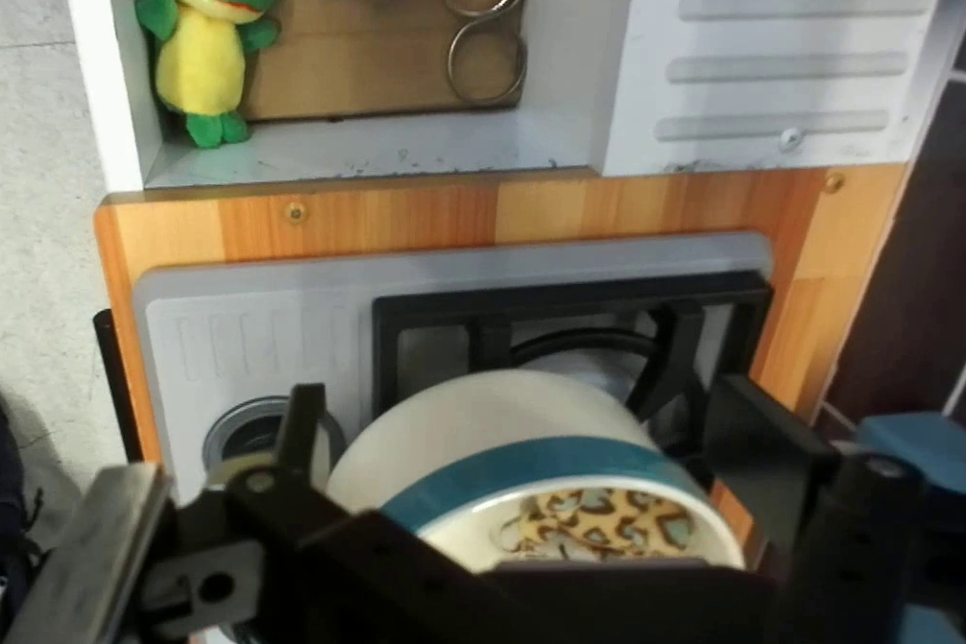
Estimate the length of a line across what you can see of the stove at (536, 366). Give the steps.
Actual span ≈ 20.4 cm
Opposite edges: (151, 388), (752, 355)
Span in pixels = sqrt((752 - 151)^2 + (388 - 355)^2) = 602 px
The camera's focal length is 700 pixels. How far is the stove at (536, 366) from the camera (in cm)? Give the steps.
Depth = focal length * actual span / span in pixels = 700 * 20.4 / 602 = 23.7 cm
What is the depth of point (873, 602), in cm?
7.9
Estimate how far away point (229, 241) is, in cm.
21.8
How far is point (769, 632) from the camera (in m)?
0.073
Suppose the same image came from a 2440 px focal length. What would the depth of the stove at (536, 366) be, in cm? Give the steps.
Depth = focal length * actual span / span in pixels = 2440 * 20.4 / 602 = 82.7 cm
